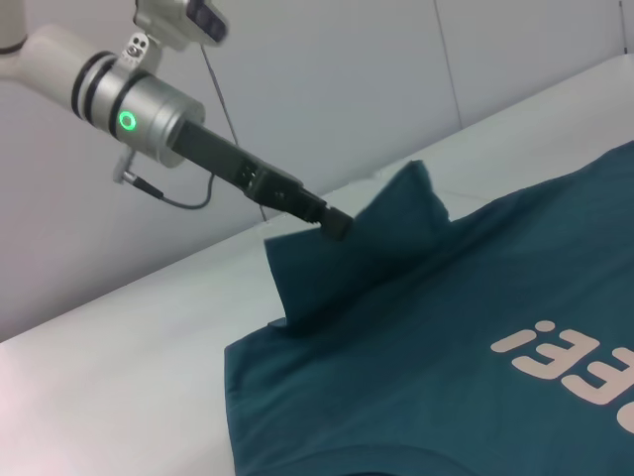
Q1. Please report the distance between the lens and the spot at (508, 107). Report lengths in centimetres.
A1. 106.2 cm

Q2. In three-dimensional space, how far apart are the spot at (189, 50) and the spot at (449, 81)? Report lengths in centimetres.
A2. 43.4 cm

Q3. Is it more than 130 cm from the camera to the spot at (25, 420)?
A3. No

